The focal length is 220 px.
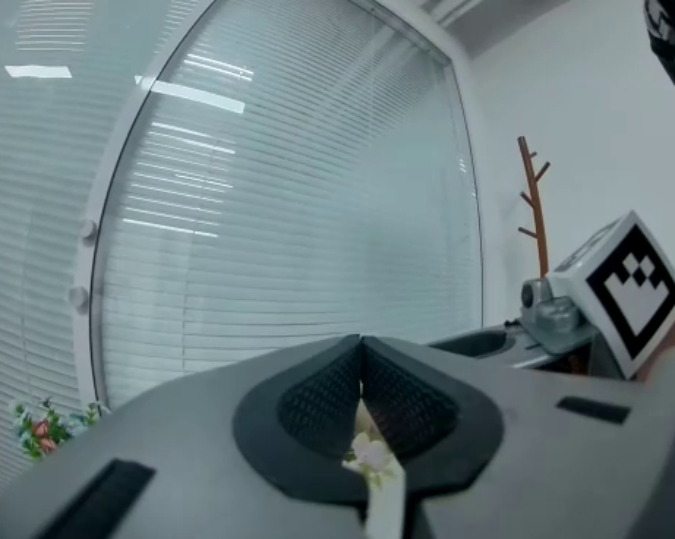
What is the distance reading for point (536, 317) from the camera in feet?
0.378

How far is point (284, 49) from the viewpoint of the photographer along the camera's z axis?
0.414 meters

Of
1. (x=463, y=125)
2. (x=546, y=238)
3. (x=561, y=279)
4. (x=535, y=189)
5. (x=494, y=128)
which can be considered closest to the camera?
(x=561, y=279)

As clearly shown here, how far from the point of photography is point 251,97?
0.391m

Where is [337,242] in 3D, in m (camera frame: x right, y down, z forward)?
(-0.001, -0.061, 0.496)

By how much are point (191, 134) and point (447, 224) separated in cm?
76.0

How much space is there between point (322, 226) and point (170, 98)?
43.1 centimetres

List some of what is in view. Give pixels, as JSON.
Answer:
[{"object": "small pale blossom", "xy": [368, 451]}]

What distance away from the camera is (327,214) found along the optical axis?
1.587 feet

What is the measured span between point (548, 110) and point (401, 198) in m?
1.036

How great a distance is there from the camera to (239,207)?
400mm

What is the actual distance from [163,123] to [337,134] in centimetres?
39.7

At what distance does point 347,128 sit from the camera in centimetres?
50.6

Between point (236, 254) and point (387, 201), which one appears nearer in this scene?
point (236, 254)

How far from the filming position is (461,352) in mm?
164

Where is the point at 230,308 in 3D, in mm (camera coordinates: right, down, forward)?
(-197, 76, 399)

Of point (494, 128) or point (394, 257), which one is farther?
point (494, 128)

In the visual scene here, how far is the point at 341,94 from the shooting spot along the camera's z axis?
498 millimetres
